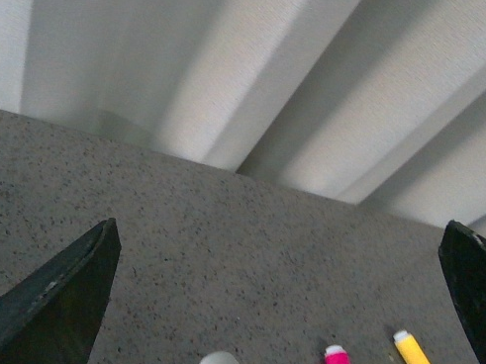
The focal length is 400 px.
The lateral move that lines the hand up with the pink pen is 2.3 inches to the right.
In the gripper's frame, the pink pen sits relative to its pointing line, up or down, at 7.5 inches down.
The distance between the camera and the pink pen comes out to 10.7 inches.
